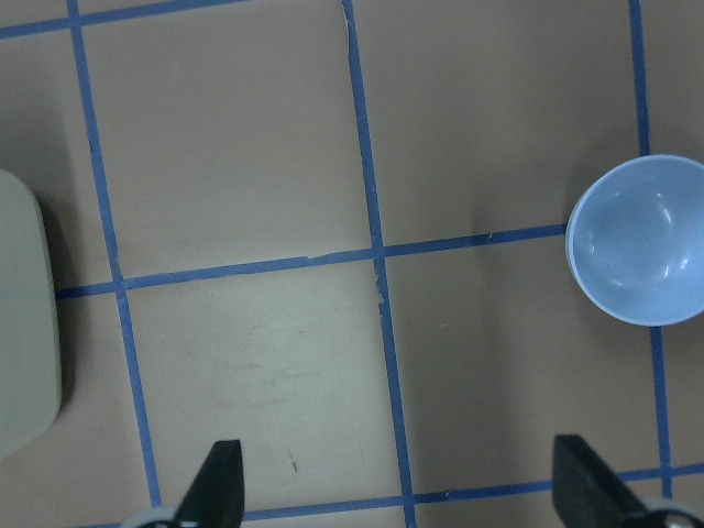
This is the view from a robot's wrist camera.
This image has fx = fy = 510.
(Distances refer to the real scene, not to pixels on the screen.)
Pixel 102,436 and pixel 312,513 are 21.4 centimeters apart.
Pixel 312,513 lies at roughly 48.8 centimeters from the camera.
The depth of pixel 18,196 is 43.1 centimeters.
